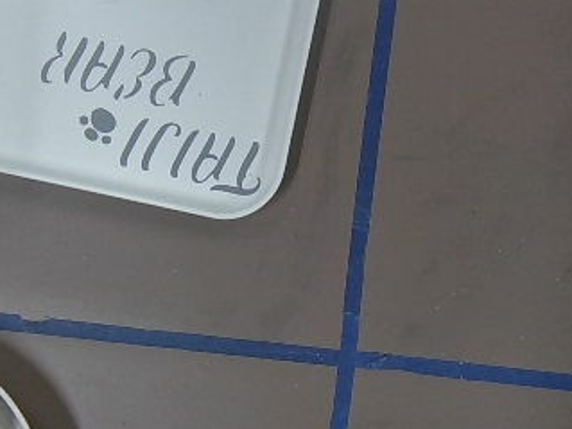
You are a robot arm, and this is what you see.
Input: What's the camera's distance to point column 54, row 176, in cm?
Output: around 48.3 cm
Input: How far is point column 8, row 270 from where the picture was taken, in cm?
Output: around 48.6 cm
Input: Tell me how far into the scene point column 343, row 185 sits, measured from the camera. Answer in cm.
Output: around 48.5 cm
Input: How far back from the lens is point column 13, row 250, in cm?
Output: around 48.6 cm
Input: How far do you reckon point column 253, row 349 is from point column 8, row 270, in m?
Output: around 0.149 m
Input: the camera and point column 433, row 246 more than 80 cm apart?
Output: no
